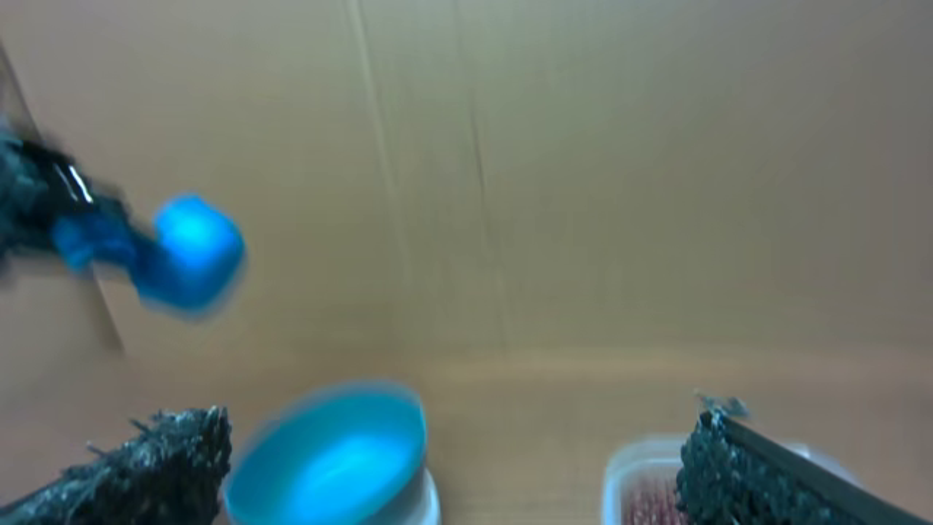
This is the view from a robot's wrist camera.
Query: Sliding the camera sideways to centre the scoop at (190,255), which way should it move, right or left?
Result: left
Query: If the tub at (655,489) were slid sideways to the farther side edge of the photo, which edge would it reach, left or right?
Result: left
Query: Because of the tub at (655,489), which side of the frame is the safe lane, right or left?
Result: left
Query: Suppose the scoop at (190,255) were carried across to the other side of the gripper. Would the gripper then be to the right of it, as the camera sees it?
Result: no
